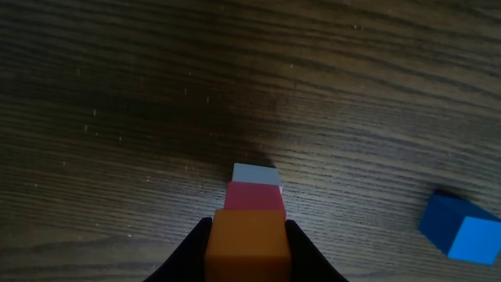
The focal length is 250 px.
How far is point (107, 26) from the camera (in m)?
0.134
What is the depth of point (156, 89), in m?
0.142
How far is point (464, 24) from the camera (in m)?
0.133
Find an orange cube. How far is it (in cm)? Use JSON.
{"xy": [247, 251], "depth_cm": 7.6}
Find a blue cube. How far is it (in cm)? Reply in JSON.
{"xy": [459, 226], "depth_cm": 13.3}
